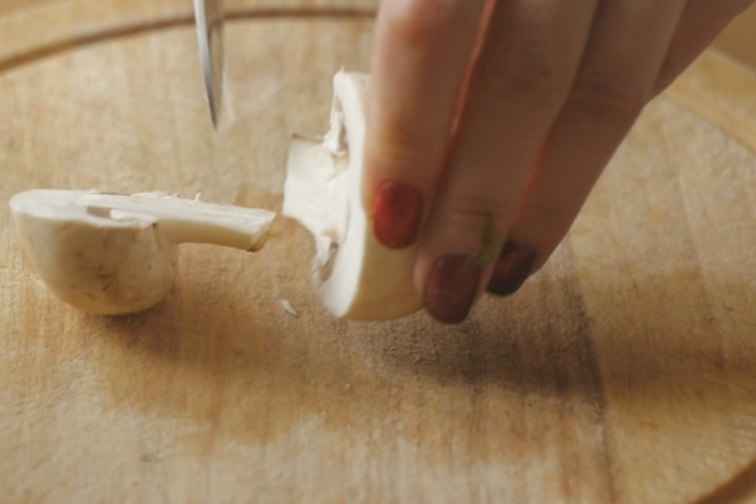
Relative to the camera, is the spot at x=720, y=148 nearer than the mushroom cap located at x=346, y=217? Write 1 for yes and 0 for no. 0
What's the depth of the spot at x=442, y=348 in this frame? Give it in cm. Around 26.0 centimetres
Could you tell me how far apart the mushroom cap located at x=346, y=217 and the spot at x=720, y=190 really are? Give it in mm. Around 98 millimetres
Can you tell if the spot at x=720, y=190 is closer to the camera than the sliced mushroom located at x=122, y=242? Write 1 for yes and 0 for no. 0
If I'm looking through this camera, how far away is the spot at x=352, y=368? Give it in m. Around 0.255 metres
